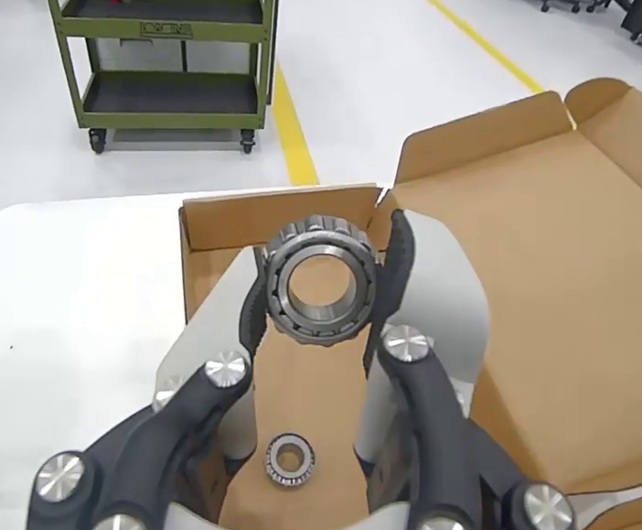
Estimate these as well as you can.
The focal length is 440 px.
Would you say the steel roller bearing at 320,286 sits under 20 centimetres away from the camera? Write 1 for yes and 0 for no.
0

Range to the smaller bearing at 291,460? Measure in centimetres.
about 33.4 centimetres

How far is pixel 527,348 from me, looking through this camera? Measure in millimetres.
about 329 millimetres

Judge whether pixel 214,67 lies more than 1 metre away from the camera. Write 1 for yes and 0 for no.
1

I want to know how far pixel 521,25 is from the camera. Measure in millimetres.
about 2740 millimetres

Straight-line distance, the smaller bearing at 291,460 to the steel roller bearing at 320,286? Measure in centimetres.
about 16.9 centimetres

